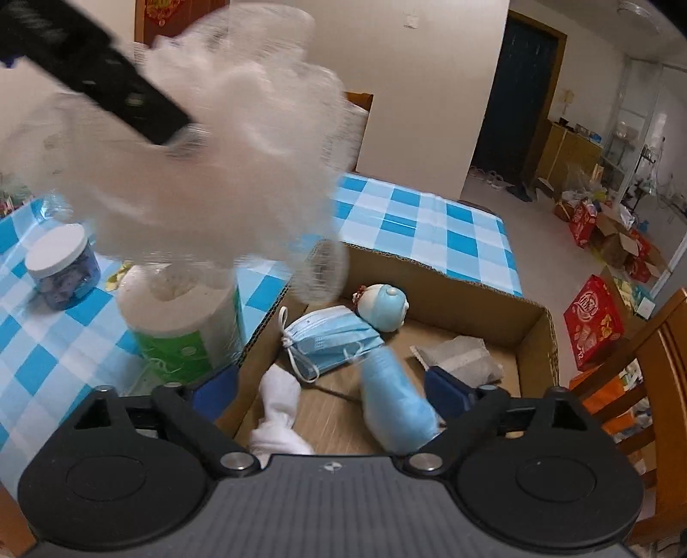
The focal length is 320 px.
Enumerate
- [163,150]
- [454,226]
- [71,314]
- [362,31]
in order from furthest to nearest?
[362,31], [454,226], [71,314], [163,150]

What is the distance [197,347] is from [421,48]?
2.012 metres

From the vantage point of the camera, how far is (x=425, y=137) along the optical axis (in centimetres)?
179.9

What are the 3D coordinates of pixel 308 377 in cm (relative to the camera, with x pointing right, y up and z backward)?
(-2.1, -6.8, -25.7)

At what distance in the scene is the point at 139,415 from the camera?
0.268ft

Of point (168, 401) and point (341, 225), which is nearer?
point (168, 401)

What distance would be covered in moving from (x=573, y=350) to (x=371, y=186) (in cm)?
147.7

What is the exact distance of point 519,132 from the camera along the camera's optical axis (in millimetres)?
2903

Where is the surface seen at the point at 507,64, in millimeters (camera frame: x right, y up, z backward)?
(1916, 2546, -2454)

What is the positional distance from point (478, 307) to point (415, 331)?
0.070 metres

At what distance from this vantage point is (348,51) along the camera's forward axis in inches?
60.80

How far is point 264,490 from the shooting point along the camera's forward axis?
5.2 centimetres

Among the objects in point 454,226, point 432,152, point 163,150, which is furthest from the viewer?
point 432,152

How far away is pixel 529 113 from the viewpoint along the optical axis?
271.5 cm

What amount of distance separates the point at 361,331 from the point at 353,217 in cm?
26.5

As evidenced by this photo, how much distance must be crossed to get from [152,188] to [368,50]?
2.049 meters

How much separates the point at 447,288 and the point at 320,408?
0.540 ft

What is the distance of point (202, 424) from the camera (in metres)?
0.074

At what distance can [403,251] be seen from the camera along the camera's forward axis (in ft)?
1.470

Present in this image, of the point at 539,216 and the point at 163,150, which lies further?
the point at 539,216

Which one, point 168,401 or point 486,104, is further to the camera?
point 486,104

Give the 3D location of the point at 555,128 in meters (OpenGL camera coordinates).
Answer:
(2.321, 1.740, -2.416)

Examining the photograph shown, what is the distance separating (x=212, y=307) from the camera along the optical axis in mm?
210
